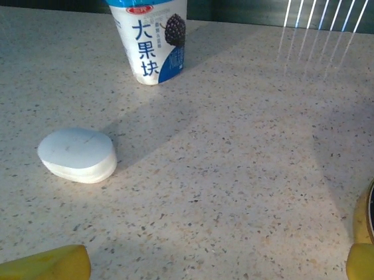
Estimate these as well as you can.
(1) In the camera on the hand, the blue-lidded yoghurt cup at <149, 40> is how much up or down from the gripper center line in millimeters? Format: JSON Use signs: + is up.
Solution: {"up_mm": 67}
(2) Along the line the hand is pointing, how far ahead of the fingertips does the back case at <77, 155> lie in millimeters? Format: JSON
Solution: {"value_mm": 109}
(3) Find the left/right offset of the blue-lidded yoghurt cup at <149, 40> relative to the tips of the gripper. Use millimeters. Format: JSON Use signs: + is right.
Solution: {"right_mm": -66}
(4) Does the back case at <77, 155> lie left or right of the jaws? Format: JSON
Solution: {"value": "left"}
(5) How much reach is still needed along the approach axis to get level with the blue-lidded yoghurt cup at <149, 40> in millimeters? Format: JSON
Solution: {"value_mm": 215}
